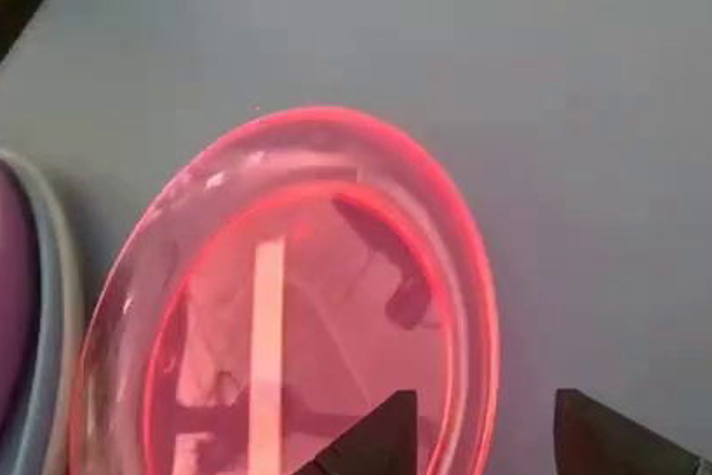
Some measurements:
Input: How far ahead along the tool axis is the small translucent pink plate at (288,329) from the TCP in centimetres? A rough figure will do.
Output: 5 centimeters.
